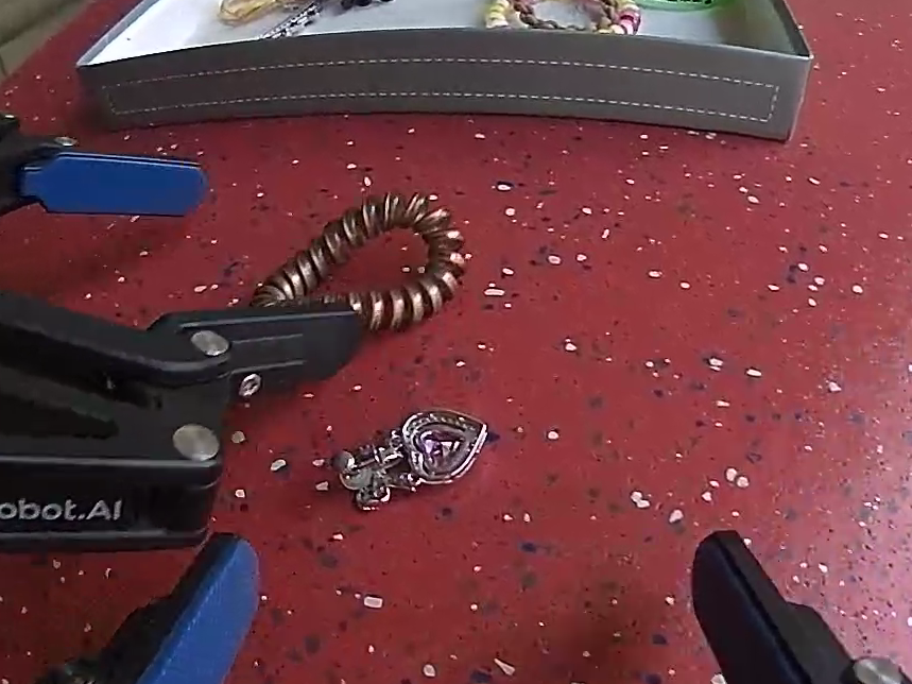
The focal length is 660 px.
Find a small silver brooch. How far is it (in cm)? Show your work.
Pixel: (433, 447)
Opposite edges: (340, 479), (487, 428)
Size in pixels = sqrt((487 - 340)**2 + (479 - 428)**2) = 156 px
Real size ~ 3.5 cm
Depth = focal length * real size / size in pixels = 660 * 3.5 / 156 = 14.8 cm
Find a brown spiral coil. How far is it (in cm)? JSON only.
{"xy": [410, 303], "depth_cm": 16.4}
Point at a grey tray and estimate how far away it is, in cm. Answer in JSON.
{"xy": [728, 68], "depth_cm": 19.2}
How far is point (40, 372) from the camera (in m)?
0.097
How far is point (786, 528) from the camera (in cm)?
13.5
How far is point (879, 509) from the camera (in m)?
0.135
